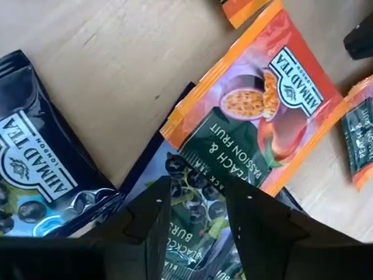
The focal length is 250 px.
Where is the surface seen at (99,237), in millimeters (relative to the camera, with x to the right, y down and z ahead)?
(-20, 22, 56)

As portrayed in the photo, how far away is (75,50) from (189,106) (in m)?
0.047

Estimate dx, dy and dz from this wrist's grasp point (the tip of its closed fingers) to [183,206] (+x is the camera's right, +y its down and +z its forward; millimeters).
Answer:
(-3, 9, 1)

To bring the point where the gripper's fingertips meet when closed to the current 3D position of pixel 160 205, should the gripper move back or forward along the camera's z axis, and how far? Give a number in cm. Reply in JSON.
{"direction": "back", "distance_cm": 3.1}

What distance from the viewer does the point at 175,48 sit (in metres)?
0.099

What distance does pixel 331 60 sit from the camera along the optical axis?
0.135m

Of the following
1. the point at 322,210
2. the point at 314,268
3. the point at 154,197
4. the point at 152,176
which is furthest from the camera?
the point at 322,210

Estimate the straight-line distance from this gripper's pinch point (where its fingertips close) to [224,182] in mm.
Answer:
15

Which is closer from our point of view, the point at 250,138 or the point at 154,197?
the point at 154,197

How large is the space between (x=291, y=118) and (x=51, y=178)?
0.346 feet

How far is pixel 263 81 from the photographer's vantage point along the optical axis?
112 millimetres

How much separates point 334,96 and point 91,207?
5.00 inches

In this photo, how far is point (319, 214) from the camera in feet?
0.523

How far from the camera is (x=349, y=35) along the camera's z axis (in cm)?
12.8

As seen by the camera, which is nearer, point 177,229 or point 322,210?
point 177,229

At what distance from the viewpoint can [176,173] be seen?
10.7 cm

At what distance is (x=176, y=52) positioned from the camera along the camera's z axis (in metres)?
0.100

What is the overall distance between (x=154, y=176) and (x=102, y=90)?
40 millimetres

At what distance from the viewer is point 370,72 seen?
0.150 metres

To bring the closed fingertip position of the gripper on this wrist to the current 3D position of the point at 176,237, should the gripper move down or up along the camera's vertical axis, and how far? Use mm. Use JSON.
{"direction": "down", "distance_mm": 23}

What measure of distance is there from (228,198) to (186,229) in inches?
1.10

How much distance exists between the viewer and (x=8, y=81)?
0.247 ft

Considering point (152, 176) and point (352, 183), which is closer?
point (152, 176)

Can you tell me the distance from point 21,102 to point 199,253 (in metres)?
0.099

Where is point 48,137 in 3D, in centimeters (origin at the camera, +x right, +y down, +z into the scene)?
(-4.7, -0.1, 8.3)

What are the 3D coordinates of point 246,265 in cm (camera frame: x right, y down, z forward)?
(2.0, 4.1, 8.3)

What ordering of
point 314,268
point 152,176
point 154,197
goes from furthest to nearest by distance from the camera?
point 152,176, point 154,197, point 314,268
